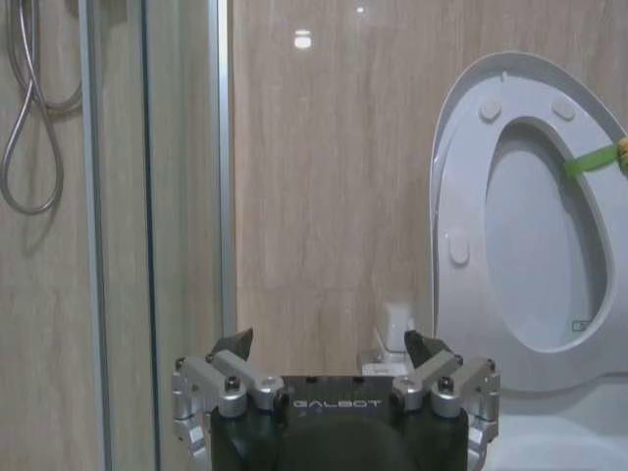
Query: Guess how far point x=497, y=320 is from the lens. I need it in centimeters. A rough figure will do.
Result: 49 centimeters
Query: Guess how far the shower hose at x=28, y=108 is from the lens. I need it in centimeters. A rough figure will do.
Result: 77 centimeters
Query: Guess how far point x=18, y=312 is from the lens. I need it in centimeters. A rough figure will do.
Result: 81 centimeters
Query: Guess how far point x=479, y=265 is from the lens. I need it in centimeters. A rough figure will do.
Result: 51 centimeters
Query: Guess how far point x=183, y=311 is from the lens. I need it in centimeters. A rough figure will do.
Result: 61 centimeters
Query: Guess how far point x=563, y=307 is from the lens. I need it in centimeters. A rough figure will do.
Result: 57 centimeters
